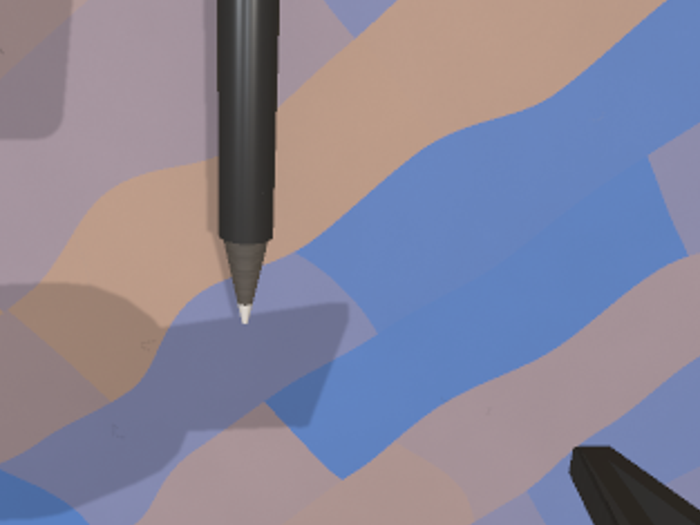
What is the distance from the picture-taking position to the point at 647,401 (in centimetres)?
20.3

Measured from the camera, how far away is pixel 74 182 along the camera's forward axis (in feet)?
0.563

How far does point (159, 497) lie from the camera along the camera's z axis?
0.203m

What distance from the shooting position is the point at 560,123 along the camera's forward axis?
0.176 metres

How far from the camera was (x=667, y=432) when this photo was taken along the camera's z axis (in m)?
0.207

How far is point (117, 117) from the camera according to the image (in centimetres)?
16.8

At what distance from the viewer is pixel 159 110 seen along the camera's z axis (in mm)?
168

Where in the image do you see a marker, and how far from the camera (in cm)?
[247,48], 15.3 cm
